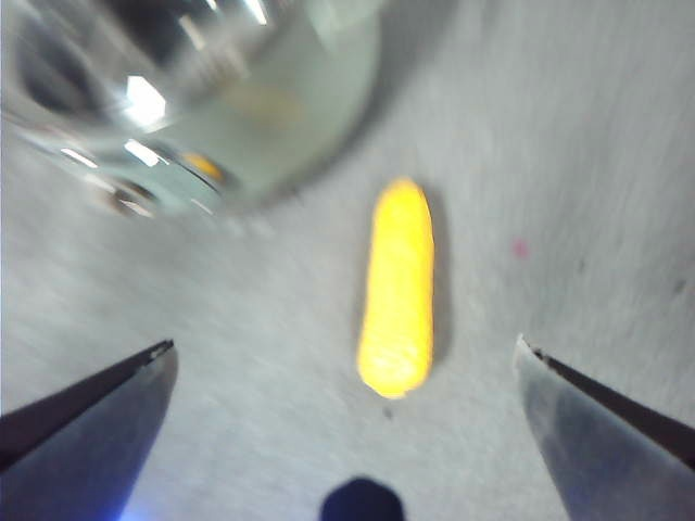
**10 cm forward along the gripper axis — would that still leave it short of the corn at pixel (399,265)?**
yes

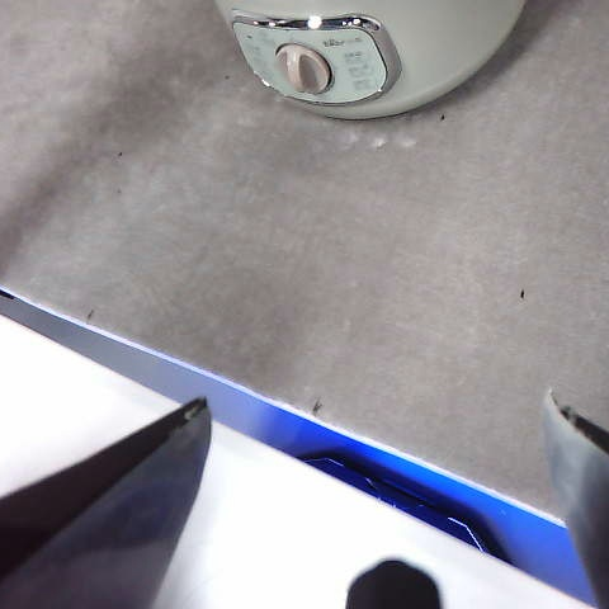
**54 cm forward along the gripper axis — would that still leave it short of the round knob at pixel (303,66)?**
no

